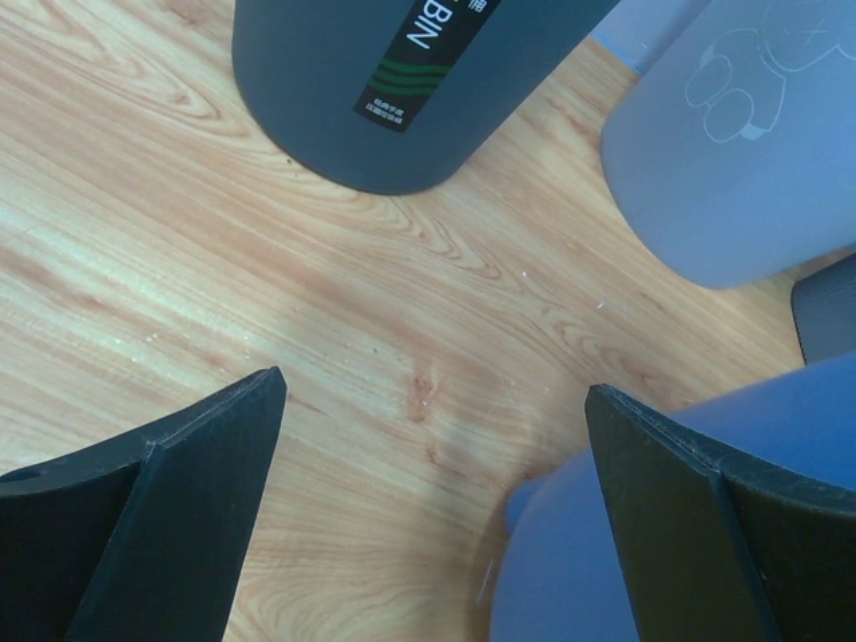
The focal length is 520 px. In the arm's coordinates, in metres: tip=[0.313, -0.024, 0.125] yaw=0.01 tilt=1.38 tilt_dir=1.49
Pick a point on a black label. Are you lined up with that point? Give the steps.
Black label: at (438, 30)
Going straight down, the gripper lands at: (322, 466)
Gap right in the picture: about -0.010 m (measured parallel to the ground, though from here the point appears right of the landing spot)
Gap up in the picture: about 0.143 m
Picture right, in the arm's axes = (cos(yaw), sin(yaw)) = (cos(0.01), sin(0.01)) = (1.000, 0.010)
Picture up, in the arm's axes = (-sin(yaw), cos(yaw)) = (-0.010, 1.000)
Move = gap right * picture right + gap up * picture up = -0.010 * (1.000, 0.010) + 0.143 * (-0.010, 1.000) = (-0.011, 0.143) m
Target = tip + move = (0.313, -0.024) + (-0.011, 0.143) = (0.302, 0.119) m
Distance to move = sqrt((-0.011)^2 + 0.143^2) = 0.143 m
Lined up (within 0.02 m)? 0.143 >= 0.02, so no
